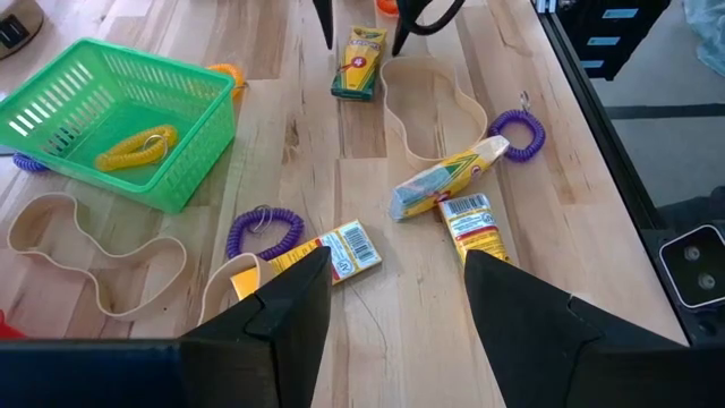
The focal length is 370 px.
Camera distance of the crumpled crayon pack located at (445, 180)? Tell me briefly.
Depth: 258 millimeters.
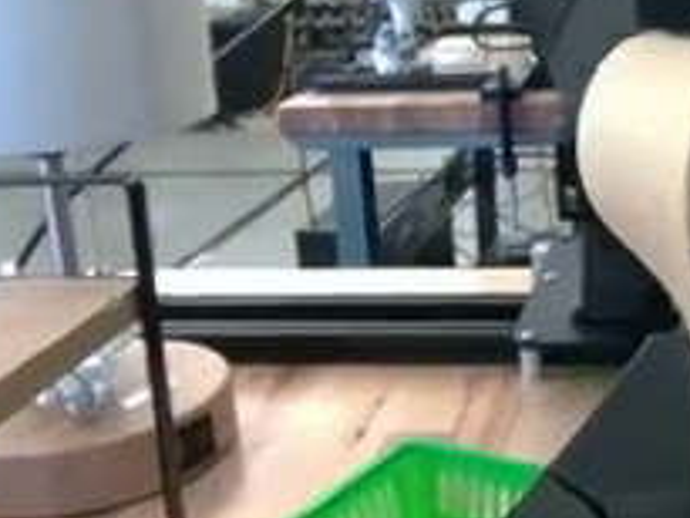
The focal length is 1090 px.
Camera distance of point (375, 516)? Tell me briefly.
Depth: 423 millimeters.
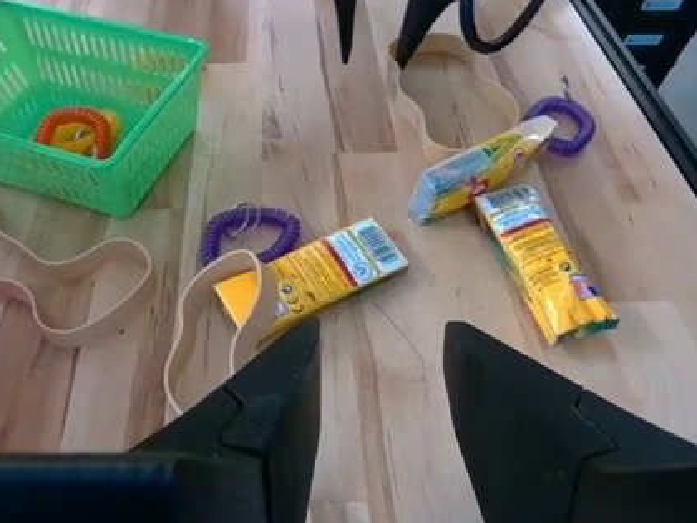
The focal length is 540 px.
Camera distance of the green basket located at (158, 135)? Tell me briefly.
Depth: 298 millimeters.
